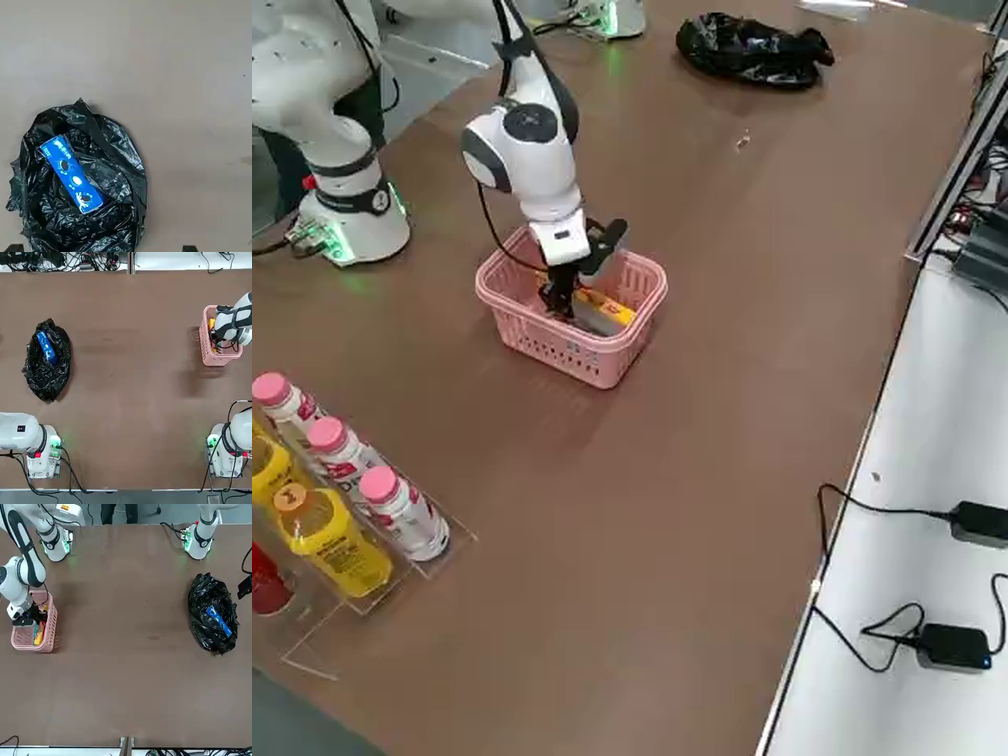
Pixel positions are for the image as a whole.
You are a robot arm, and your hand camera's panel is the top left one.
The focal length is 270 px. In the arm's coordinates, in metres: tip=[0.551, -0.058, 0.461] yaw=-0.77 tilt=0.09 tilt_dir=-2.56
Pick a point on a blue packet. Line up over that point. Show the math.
Blue packet: at (72, 173)
Where the gripper would land: (122, 143)
Gap right in the image ≈ -0.106 m
Gap up in the image ≈ -0.061 m
Image right, in the arm's axes = (cos(yaw), sin(yaw)) = (cos(-0.77), sin(-0.77)) = (0.718, -0.696)
Image up, in the arm's axes = (-sin(yaw), cos(yaw)) = (0.696, 0.718)
Move = gap right × image right + gap up × image up = -0.106 × (0.718, -0.696) + (-0.061) × (0.696, 0.718) = (-0.119, 0.030) m
New position = tip + move = (0.551, -0.058) + (-0.119, 0.030) = (0.432, -0.028) m
Distance to move = √((-0.119)² + 0.030²) = 0.123 m
Lined up before the move (within 0.02 m)? 0.123 ≥ 0.02, so no
